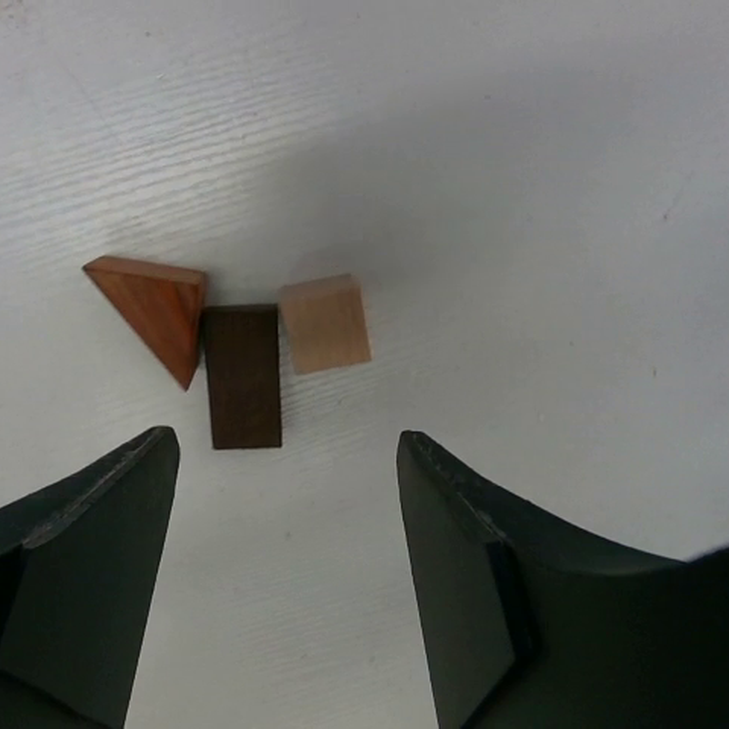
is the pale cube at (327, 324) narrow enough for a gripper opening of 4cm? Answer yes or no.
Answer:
yes
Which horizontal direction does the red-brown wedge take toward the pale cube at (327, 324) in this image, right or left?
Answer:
right
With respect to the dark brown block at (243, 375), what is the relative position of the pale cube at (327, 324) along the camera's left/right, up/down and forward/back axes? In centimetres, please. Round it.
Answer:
right by 3, up by 2, back by 2
